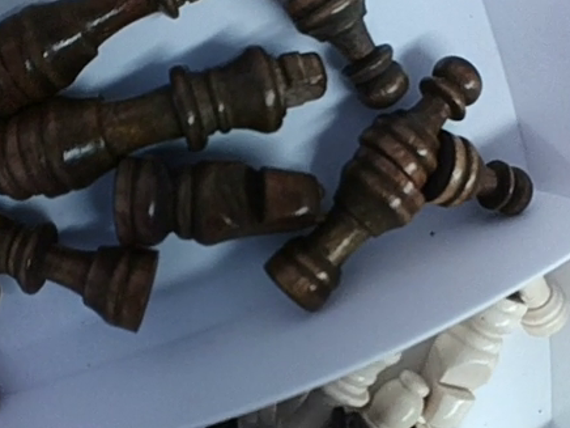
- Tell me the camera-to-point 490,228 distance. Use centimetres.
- 9.2cm
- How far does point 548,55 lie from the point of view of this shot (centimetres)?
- 7.7cm
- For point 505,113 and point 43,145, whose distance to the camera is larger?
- point 505,113
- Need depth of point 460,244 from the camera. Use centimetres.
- 9.1cm
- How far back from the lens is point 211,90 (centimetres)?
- 7.2cm
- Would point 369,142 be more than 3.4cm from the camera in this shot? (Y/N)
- Y
